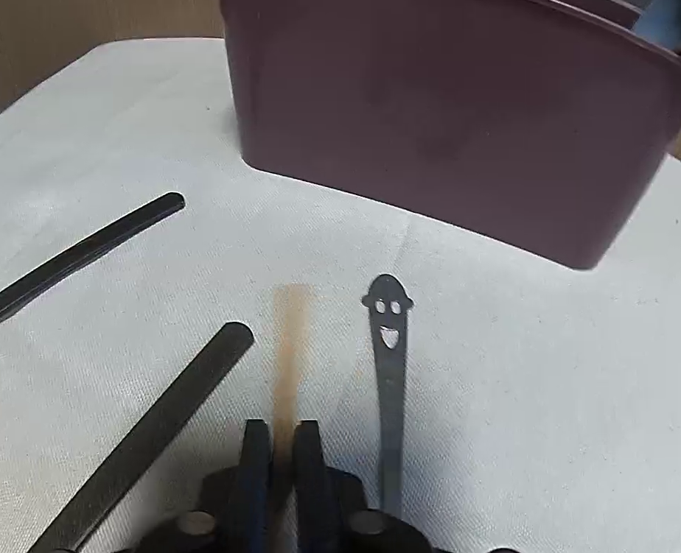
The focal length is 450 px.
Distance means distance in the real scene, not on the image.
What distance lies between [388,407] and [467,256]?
0.07m

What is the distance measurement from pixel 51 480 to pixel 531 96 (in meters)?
0.20

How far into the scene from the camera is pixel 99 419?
120 mm

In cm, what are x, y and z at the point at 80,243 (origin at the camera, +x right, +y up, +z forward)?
(-10.6, 1.6, 16.5)

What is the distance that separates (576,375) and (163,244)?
6.45 inches

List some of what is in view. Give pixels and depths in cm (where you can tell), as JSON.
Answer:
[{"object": "purple bin", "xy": [441, 113], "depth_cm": 15.4}, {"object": "wooden stick", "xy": [287, 364], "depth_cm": 14.0}, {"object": "white table", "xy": [617, 445], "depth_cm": 12.7}, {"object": "smiley spoon", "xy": [389, 378], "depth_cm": 13.9}, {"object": "blue spoon", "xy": [673, 14]}, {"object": "flat dark handle", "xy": [153, 445], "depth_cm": 11.6}]

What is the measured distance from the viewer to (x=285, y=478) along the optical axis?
11.4 centimetres

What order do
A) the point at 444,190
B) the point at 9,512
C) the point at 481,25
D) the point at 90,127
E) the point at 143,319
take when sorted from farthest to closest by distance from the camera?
1. the point at 90,127
2. the point at 444,190
3. the point at 143,319
4. the point at 481,25
5. the point at 9,512

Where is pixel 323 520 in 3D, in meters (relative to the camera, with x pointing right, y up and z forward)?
(-0.002, -0.045, 0.075)

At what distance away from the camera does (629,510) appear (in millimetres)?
111

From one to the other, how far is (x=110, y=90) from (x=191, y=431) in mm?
249

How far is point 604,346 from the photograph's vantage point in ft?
0.50

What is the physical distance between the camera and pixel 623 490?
0.381 ft

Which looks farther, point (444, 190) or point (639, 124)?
point (444, 190)

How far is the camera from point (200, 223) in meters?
0.18

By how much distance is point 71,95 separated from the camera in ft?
0.86

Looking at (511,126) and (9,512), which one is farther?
(511,126)

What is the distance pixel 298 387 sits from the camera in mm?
135
